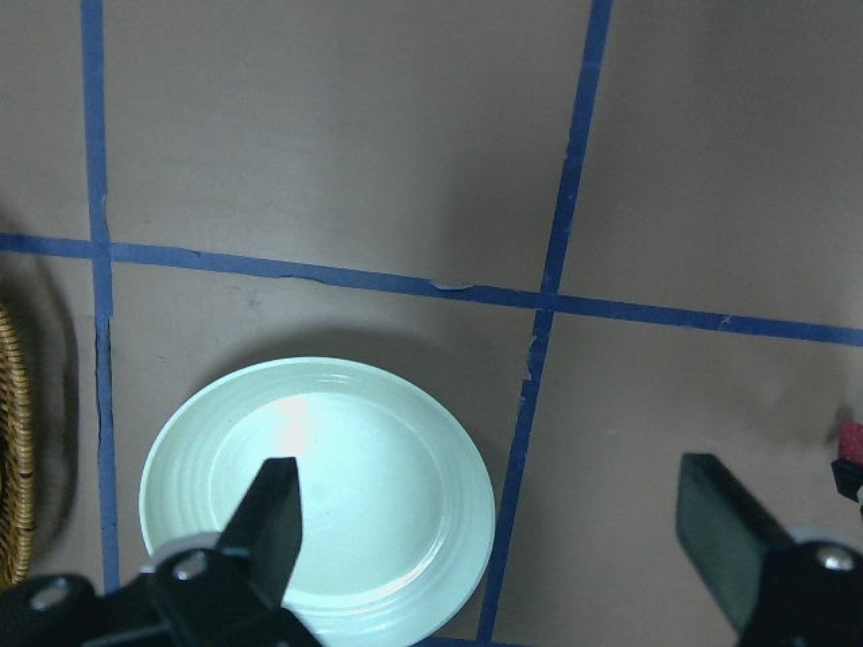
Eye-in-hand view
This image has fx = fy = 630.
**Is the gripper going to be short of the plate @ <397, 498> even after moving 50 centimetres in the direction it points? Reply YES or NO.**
NO.

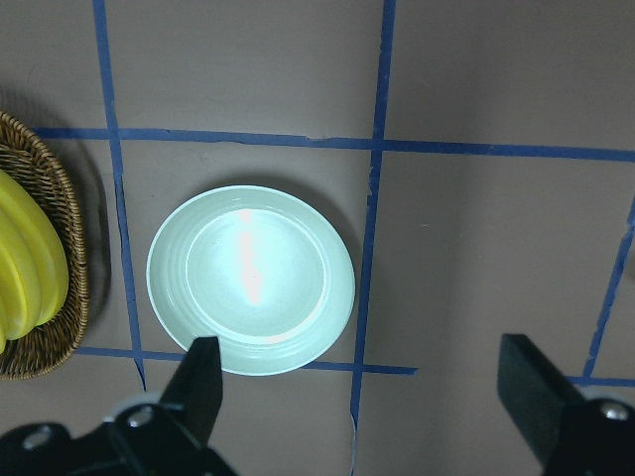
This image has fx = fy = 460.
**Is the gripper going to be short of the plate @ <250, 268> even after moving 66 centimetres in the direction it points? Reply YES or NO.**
NO.

